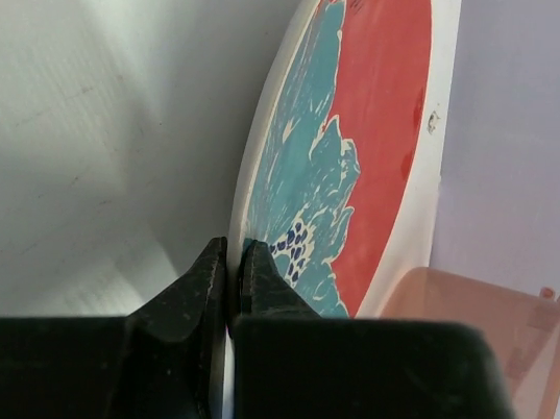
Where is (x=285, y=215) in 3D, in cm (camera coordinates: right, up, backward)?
(0.2, -0.3, -18.9)

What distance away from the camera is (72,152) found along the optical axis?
109 mm

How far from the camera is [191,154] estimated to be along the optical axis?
0.482 ft

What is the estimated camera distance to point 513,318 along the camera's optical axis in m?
0.412

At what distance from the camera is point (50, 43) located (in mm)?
96

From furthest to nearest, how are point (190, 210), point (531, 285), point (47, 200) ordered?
1. point (531, 285)
2. point (190, 210)
3. point (47, 200)

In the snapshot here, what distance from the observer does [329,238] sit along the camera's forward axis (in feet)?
0.779

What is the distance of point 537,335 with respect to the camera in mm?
391

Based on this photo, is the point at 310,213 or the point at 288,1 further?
the point at 310,213

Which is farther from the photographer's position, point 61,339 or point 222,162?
point 222,162

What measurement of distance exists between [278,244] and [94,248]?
0.089 m

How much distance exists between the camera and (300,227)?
0.205m

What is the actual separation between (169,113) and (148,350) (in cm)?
10.4

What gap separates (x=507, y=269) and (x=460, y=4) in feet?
1.200

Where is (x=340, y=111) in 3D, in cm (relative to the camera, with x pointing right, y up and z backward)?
(3.0, 4.9, -20.6)

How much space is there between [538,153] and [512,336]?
0.199 m

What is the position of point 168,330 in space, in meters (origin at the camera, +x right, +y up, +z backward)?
(-0.019, -0.021, -0.069)

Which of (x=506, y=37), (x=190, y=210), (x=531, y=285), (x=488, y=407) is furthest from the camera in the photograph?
(x=531, y=285)

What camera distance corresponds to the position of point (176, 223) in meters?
0.150

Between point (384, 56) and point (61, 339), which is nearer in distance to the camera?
point (61, 339)

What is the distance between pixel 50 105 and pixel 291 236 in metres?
0.125

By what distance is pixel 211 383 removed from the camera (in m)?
0.087

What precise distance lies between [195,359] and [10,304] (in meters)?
0.072
